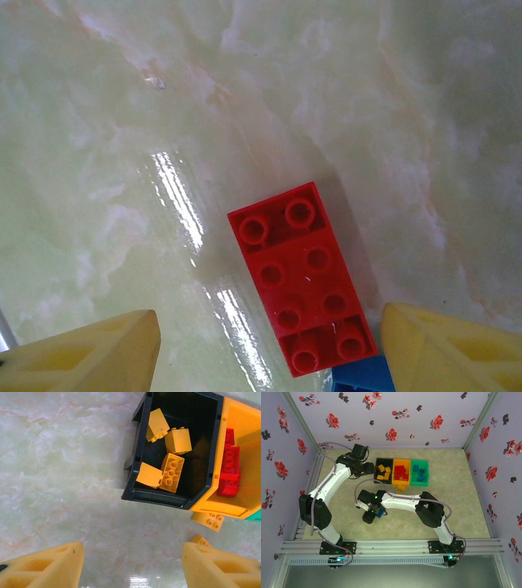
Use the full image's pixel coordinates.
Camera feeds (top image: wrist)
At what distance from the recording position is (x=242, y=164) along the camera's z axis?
0.12 meters

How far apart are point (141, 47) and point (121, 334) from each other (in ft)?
0.34

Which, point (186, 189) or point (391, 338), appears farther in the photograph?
point (186, 189)

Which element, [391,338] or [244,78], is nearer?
[391,338]

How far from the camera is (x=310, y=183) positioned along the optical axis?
10.5 centimetres

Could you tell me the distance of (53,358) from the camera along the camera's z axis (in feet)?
0.23

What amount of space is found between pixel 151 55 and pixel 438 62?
107 millimetres

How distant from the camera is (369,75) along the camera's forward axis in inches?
4.52

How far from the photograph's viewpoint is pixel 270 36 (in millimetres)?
118

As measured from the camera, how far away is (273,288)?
10.8 centimetres

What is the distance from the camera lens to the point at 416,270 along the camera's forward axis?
12.1 cm

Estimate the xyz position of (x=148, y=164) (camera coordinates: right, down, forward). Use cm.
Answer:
(-4.7, -1.3, 13.0)

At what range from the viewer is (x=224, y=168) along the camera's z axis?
0.13 metres

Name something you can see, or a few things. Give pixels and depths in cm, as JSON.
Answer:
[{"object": "red brick", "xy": [303, 278], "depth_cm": 10.8}, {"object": "blue brick", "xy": [363, 375], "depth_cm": 11.4}]

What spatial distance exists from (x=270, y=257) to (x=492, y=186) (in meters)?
0.08

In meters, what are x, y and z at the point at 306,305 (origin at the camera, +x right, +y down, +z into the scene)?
(0.015, 0.037, 0.109)

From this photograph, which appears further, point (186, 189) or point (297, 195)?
point (186, 189)
